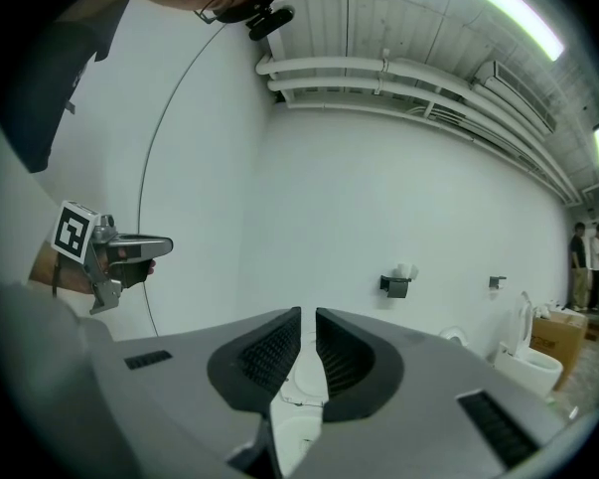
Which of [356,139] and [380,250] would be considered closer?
[380,250]

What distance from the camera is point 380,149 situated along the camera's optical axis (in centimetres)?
108.0

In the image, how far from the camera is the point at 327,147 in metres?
1.176

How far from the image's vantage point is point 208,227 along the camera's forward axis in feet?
2.736

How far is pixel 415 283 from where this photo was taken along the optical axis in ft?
2.938

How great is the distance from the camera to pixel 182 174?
2.013ft

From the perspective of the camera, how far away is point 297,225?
1.131 m

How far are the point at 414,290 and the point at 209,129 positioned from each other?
1739 millimetres

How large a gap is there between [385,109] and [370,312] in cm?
194.8

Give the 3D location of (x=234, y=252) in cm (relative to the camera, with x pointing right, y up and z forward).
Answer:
(-49.4, -10.2, 109.9)

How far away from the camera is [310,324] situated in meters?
1.015

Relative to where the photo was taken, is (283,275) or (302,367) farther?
(283,275)

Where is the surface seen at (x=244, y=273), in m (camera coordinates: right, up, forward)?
(-0.443, -0.276, 1.163)

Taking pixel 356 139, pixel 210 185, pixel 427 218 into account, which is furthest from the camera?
pixel 356 139

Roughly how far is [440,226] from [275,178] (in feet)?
4.688

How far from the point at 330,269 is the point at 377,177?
829 millimetres

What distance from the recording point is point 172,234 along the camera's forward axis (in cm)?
61.0

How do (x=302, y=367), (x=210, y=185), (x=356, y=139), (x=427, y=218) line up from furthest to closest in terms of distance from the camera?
(x=356, y=139), (x=427, y=218), (x=210, y=185), (x=302, y=367)

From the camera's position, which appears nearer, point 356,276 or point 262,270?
point 356,276

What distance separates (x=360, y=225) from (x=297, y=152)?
2.748 ft

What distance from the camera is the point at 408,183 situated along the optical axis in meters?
0.997

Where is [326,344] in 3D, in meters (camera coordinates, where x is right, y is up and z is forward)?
(0.018, -0.074, 0.091)

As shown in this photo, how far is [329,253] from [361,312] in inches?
19.24
